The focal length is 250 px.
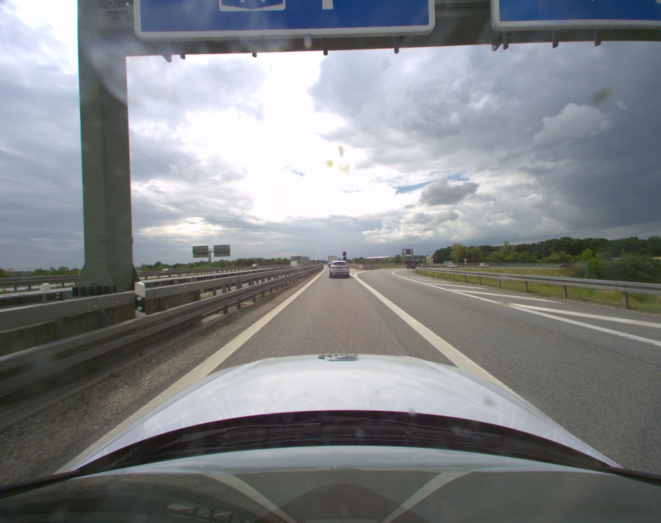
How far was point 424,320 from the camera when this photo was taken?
237 inches

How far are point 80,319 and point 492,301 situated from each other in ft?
35.2

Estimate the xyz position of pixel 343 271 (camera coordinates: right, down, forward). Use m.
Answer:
(0.75, 1.02, 21.78)

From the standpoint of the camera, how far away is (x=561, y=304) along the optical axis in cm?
796

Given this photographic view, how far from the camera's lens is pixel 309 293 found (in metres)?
12.0

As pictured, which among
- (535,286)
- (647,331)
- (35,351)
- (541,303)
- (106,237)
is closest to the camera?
(35,351)

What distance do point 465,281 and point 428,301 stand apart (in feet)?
34.4

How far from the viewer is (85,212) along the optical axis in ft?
14.3

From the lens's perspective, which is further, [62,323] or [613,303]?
[613,303]

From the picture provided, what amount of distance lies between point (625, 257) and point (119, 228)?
116 m

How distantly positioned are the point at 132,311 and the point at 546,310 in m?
9.85

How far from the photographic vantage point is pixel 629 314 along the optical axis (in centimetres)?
645

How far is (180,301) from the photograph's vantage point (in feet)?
18.3

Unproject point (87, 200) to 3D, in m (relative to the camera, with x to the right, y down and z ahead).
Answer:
(-4.35, -1.03, 4.36)

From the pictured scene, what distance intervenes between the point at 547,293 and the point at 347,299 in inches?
361

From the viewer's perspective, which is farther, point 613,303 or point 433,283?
point 433,283

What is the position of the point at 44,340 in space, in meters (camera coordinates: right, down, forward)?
(-3.49, 0.95, 2.97)

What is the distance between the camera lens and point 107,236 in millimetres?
4405

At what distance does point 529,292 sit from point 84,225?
15204 mm

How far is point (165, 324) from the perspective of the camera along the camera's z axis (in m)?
4.33

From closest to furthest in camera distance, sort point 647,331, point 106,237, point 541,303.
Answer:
1. point 106,237
2. point 647,331
3. point 541,303

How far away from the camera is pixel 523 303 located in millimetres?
8283

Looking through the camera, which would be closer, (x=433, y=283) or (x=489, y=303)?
(x=489, y=303)
